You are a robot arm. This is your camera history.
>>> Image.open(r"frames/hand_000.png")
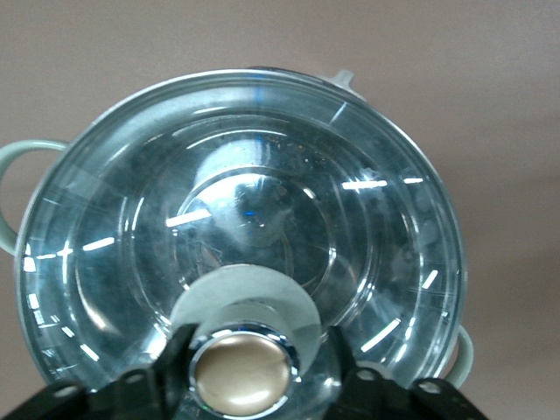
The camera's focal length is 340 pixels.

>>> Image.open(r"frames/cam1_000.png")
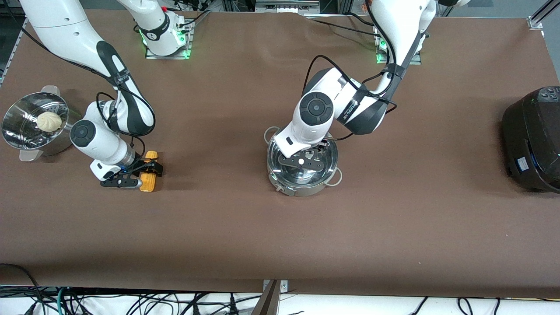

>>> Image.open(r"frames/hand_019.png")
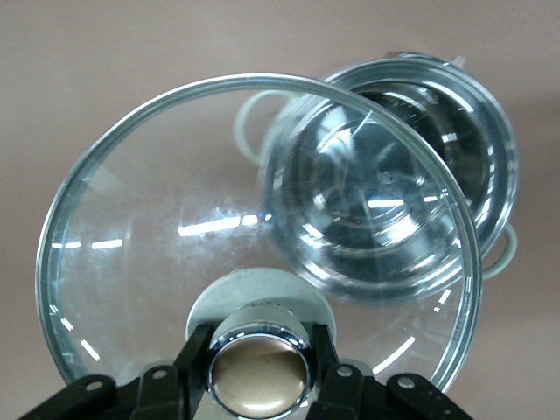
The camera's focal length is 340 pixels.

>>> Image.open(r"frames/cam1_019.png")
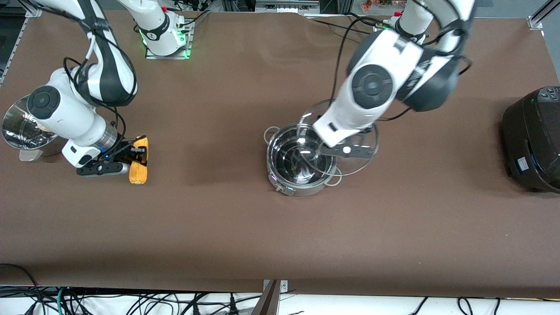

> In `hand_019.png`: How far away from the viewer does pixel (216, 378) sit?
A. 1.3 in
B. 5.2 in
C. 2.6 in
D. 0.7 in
B. 5.2 in
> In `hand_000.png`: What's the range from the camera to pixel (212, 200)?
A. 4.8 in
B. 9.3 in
B. 9.3 in
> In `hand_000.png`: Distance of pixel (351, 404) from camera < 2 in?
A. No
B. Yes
A. No
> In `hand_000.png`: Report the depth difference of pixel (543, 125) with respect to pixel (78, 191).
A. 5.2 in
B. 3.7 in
A. 5.2 in
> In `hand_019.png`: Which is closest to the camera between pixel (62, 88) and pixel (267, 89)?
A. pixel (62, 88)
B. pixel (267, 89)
B. pixel (267, 89)
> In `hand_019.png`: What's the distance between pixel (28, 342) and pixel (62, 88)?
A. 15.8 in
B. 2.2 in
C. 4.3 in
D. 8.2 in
A. 15.8 in
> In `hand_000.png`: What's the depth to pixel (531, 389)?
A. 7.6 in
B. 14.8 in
B. 14.8 in
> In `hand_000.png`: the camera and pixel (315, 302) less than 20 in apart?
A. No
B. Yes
B. Yes
